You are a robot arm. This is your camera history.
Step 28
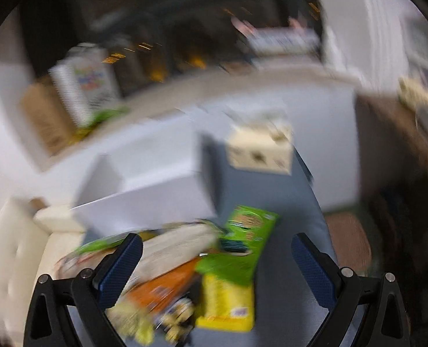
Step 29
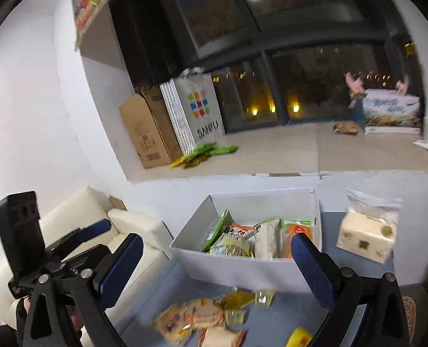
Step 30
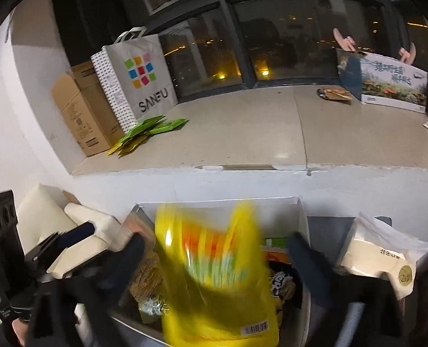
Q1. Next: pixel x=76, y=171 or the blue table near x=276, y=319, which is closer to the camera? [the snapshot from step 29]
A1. blue table near x=276, y=319

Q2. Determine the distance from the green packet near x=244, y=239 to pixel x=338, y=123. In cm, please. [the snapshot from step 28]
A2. 47.1

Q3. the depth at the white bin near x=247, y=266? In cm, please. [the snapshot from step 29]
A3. 26.3

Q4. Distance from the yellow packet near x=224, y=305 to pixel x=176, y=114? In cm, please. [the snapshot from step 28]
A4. 43.7

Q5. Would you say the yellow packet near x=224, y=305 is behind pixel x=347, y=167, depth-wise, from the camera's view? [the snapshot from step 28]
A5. no

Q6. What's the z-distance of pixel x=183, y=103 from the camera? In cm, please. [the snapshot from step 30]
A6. 82.2

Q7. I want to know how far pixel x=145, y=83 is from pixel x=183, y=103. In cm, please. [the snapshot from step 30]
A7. 22.1

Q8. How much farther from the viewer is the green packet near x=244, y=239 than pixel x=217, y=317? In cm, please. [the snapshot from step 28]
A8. 6.3

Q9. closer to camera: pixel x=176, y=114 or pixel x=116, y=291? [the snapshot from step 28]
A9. pixel x=116, y=291

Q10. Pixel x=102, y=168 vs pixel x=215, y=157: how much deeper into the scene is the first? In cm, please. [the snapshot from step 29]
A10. 29.0

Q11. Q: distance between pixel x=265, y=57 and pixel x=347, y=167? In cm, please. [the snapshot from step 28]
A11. 54.0

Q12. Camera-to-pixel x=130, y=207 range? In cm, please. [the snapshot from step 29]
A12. 107.7

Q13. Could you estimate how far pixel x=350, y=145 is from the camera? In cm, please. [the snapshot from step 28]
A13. 49.4

